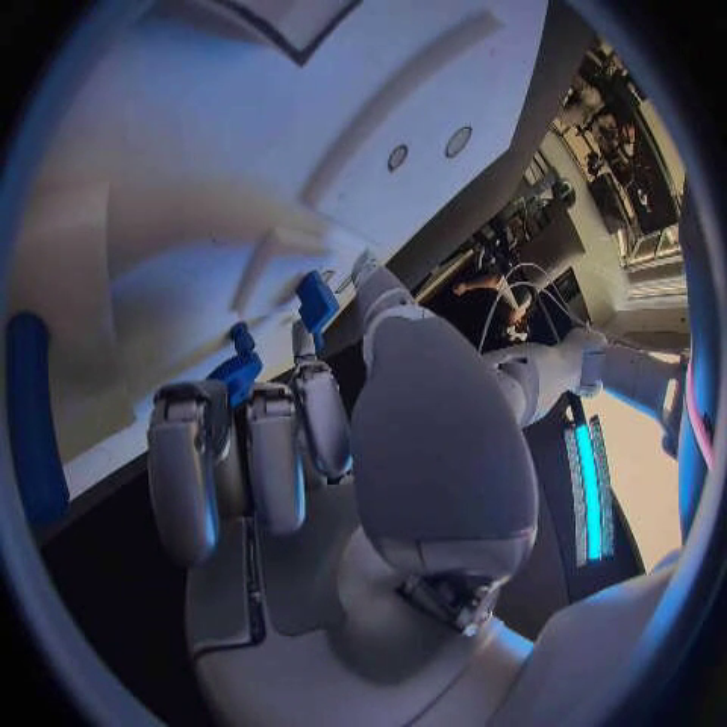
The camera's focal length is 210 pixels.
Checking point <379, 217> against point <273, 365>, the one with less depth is point <379, 217>.
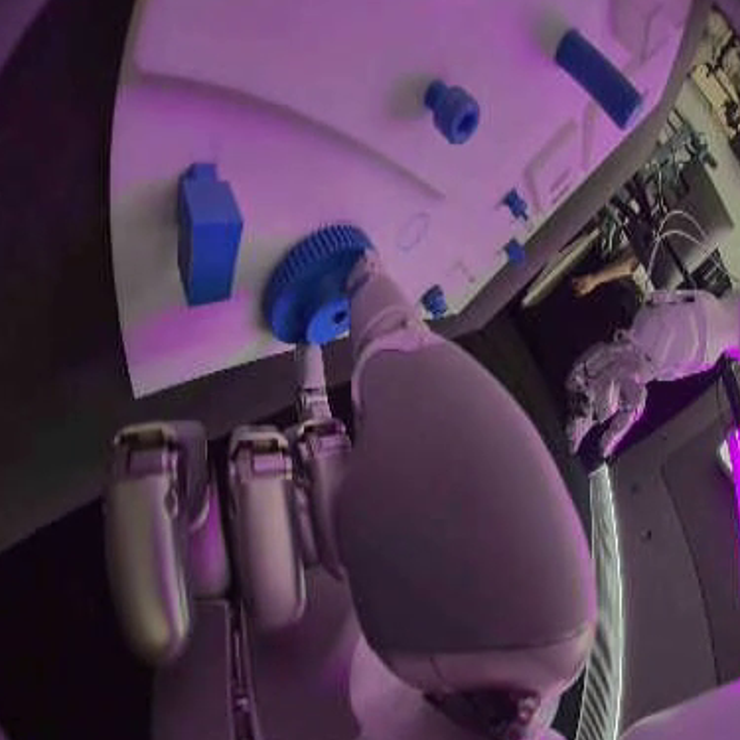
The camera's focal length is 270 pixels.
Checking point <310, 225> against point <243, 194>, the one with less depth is point <243, 194>.
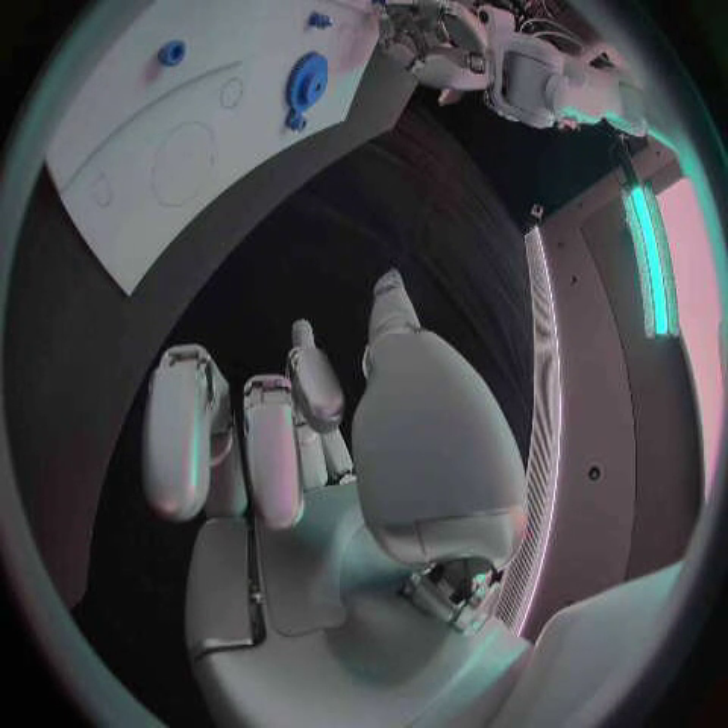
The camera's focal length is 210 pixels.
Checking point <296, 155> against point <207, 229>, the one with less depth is point <207, 229>.
